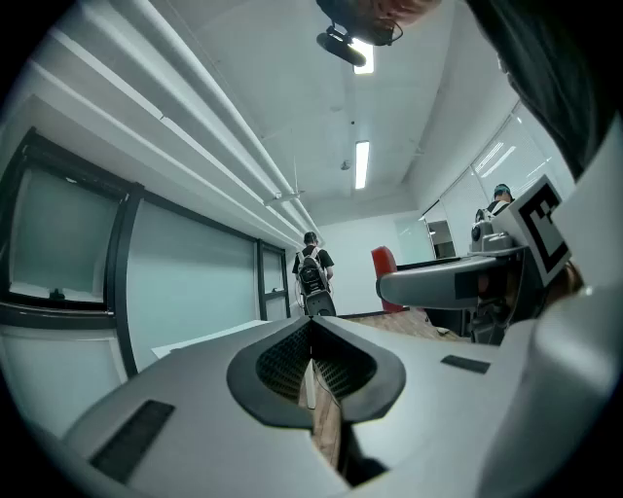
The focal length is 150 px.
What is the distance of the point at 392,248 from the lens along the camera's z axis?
3370 millimetres

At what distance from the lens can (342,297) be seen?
3.484 meters

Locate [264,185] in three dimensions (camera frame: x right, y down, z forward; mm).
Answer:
(-433, -587, 1265)

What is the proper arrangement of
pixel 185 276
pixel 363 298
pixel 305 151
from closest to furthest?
pixel 185 276
pixel 305 151
pixel 363 298

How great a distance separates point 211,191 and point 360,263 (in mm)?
3313

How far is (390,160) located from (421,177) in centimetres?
91.5

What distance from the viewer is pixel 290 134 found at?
188.2 cm

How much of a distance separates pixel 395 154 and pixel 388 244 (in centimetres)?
207.3

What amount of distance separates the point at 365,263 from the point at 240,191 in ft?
10.208

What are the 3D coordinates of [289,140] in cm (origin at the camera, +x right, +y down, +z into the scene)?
(-33.5, -168.8, 197.9)

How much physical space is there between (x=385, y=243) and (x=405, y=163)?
6.394ft

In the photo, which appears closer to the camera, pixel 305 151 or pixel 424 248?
pixel 305 151

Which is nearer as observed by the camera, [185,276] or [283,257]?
[185,276]

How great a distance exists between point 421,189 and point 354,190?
5.528ft

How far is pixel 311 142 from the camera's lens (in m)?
2.092

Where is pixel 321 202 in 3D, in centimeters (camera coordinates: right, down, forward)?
(29.7, -128.9, 401.5)

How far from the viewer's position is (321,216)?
12.957 ft

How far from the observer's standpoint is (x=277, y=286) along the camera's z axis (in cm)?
265.2

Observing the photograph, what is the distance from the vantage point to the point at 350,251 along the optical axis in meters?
3.614

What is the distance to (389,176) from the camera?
3162 millimetres

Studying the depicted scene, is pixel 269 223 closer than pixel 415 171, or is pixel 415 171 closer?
pixel 269 223

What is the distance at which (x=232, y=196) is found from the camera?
4.241ft

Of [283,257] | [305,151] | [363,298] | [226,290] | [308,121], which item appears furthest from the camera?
[363,298]
